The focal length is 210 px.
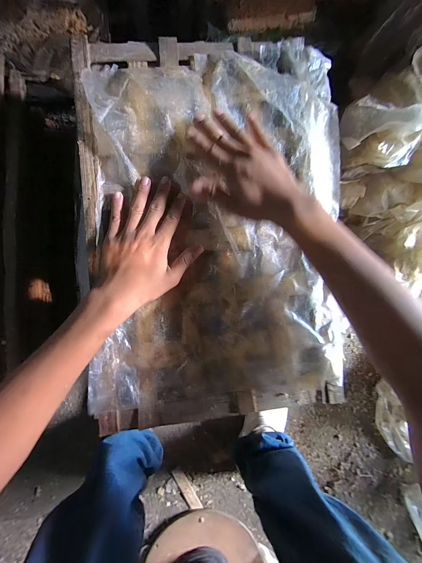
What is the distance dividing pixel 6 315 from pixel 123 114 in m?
0.371

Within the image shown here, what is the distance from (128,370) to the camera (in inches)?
11.06

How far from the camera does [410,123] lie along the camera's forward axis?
0.424 metres

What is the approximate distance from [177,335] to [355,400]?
0.631 metres

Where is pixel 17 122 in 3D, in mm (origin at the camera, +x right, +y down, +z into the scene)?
(-371, -305, 376)

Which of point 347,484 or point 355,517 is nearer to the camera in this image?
point 355,517

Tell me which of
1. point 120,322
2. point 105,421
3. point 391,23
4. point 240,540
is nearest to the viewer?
point 120,322

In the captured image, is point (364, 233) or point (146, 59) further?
point (364, 233)

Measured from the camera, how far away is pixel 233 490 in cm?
58.6

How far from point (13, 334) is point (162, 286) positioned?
303 mm

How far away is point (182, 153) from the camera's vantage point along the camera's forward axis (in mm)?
291

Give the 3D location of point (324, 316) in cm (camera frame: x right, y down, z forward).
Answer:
(15.6, 4.7, 30.2)

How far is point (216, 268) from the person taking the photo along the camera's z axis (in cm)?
29.9

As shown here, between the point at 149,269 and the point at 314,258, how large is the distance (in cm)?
19.6

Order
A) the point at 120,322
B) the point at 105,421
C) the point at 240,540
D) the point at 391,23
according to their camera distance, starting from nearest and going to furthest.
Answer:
the point at 120,322, the point at 105,421, the point at 391,23, the point at 240,540

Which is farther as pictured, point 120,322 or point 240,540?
point 240,540

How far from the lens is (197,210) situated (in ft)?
0.971

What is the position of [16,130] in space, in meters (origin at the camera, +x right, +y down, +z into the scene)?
(-0.369, -0.288, 0.372)

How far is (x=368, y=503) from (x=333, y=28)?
119.1 centimetres

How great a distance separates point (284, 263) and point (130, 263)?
0.208 metres

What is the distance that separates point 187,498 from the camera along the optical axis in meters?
0.571

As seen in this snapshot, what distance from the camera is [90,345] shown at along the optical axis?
0.730ft

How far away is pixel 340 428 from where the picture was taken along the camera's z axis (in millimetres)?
627
